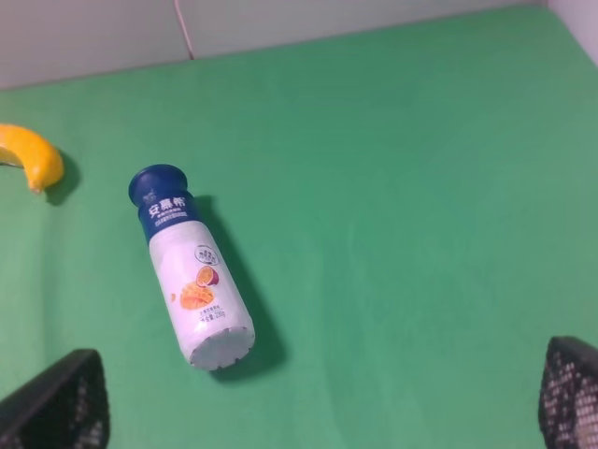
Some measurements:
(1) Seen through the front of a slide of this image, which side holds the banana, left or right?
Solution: left
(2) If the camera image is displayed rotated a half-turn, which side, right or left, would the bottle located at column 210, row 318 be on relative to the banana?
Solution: left
